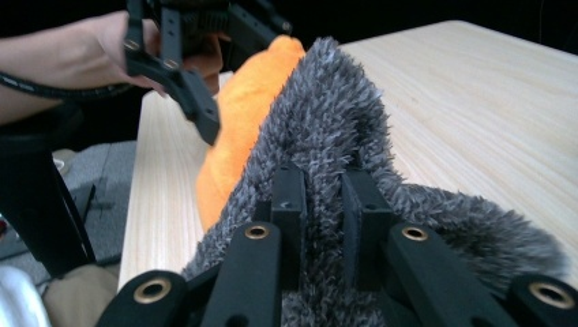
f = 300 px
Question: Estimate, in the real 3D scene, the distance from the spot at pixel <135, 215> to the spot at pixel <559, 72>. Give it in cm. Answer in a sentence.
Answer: The distance separating the spot at pixel <135, 215> and the spot at pixel <559, 72> is roughly 53.1 cm.

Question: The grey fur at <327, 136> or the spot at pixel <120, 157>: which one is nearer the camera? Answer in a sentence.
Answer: The nearer to the camera, of the grey fur at <327, 136> and the spot at pixel <120, 157>, is the grey fur at <327, 136>.

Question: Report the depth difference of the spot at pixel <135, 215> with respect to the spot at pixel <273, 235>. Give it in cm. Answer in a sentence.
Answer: The difference in camera distance, the spot at pixel <135, 215> minus the spot at pixel <273, 235>, is 20.7 cm.

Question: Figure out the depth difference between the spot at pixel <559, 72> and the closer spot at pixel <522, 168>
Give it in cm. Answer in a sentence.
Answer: The camera's distance to the spot at pixel <559, 72> is greater than its distance to the spot at pixel <522, 168> by 11.9 cm.

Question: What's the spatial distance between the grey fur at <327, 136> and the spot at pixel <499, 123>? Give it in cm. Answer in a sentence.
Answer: The direct distance between the grey fur at <327, 136> and the spot at pixel <499, 123> works out to 31.6 cm.

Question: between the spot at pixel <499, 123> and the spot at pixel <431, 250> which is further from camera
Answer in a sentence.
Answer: In terms of distance to the camera, between the spot at pixel <499, 123> and the spot at pixel <431, 250> the larger belongs to the spot at pixel <499, 123>.

